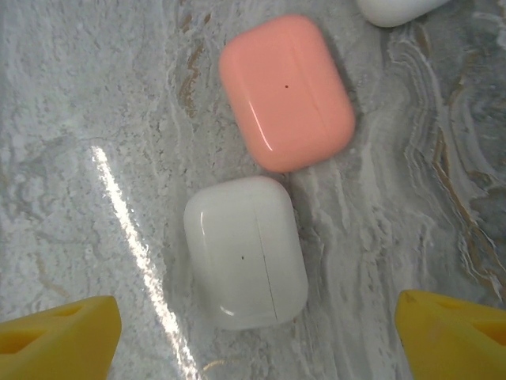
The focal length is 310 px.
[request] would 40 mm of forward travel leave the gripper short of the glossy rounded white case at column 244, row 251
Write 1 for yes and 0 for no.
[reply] 0
